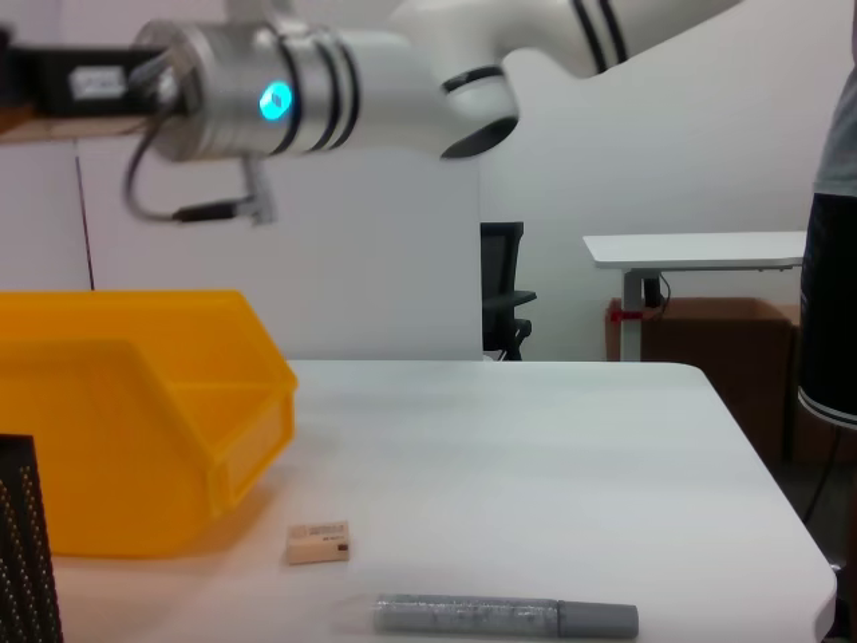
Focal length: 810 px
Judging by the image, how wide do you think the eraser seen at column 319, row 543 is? 20 mm
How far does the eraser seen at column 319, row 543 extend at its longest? 31 mm
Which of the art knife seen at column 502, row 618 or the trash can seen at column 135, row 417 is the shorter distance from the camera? The art knife
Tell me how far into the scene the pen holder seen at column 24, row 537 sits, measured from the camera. 281 mm
